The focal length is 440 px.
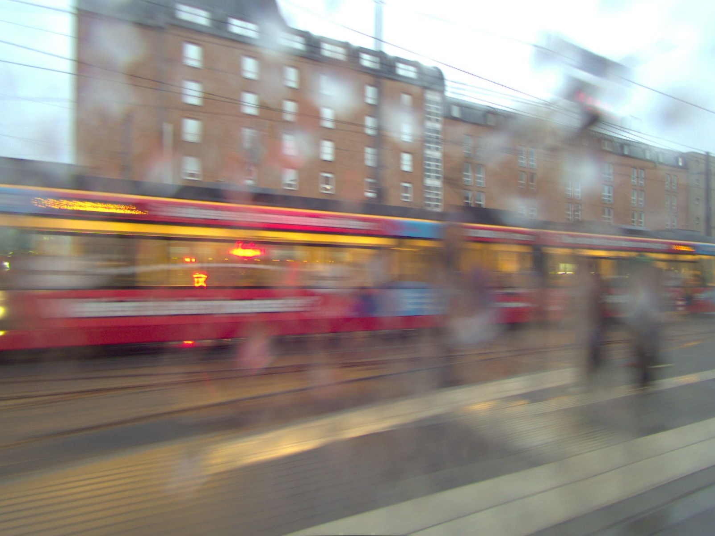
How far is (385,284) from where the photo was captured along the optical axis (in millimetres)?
10878

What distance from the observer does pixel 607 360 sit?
5671 millimetres

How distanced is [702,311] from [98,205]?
1901 cm

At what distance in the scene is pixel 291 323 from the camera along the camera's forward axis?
31.8ft

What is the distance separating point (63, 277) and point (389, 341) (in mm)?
6900

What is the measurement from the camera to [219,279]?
29.6 ft

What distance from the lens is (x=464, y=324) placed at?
1255 cm

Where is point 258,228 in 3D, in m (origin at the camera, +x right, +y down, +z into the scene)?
(-2.12, -0.82, 9.46)

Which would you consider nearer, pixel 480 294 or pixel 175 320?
pixel 175 320

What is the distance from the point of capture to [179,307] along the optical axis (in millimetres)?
8655

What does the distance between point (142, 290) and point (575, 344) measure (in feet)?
24.6

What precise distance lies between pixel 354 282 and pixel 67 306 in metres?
5.70

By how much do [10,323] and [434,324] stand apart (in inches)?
346

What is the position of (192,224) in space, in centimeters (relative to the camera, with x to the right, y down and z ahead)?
(-330, -85, 884)

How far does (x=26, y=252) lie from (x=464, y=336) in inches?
393

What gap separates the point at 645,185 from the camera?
59.8 metres

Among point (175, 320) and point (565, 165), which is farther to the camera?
point (175, 320)

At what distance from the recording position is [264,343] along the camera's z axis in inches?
373

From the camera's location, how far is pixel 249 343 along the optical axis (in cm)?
931

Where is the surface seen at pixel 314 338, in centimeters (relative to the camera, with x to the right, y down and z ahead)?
(-97, 155, 996)

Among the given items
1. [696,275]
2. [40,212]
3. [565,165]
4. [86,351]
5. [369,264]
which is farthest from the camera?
[696,275]

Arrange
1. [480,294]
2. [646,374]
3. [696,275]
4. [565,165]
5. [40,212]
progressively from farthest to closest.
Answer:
[696,275] > [480,294] > [40,212] > [646,374] > [565,165]

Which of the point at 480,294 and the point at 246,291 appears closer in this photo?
the point at 246,291
